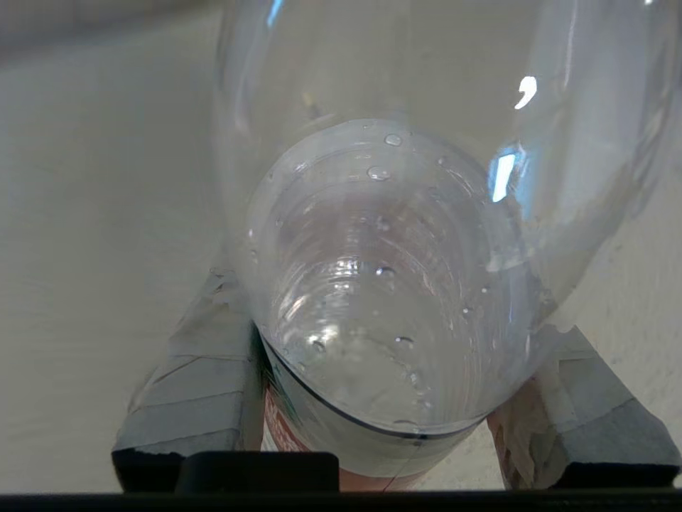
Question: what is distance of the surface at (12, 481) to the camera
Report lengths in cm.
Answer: 18.1

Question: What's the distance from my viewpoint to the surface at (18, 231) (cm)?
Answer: 24.4

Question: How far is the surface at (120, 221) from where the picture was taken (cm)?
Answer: 25.3

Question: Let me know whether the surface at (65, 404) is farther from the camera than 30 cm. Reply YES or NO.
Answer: NO

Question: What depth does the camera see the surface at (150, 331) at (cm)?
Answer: 22.1

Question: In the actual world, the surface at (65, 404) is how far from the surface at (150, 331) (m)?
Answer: 0.047

